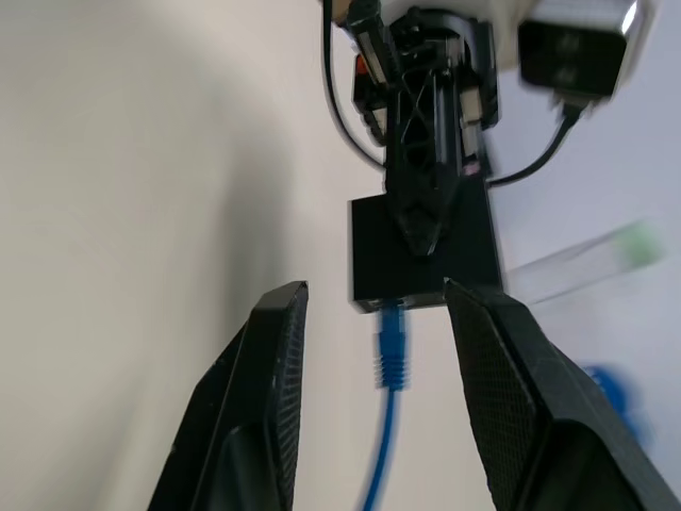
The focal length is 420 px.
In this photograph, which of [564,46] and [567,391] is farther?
[564,46]

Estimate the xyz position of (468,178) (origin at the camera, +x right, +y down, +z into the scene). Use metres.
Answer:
(0.052, -0.030, 0.165)

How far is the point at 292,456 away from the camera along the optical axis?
0.236 feet

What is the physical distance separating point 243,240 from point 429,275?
0.141 metres

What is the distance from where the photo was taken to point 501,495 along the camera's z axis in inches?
2.72

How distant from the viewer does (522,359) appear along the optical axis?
0.210 ft

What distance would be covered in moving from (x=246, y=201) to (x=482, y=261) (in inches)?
6.73

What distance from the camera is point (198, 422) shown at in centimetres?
6.1

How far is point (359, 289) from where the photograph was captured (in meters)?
0.159

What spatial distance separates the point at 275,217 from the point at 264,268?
0.044 m

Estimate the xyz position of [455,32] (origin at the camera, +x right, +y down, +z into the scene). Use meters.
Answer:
(0.051, -0.094, 0.175)

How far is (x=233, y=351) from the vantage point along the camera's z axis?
0.232ft

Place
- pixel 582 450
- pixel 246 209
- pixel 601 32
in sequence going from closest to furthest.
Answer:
pixel 582 450, pixel 601 32, pixel 246 209

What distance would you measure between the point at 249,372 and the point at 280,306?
1.7 cm

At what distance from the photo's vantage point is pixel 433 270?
151 millimetres

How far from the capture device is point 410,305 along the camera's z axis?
0.159m

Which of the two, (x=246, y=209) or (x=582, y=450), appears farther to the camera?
(x=246, y=209)

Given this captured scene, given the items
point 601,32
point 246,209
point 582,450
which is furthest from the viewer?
point 246,209

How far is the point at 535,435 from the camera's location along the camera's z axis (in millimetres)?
58

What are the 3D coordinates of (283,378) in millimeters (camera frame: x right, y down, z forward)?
(-8, 20, 67)

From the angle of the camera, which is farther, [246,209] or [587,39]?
[246,209]

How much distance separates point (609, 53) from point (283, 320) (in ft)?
0.544
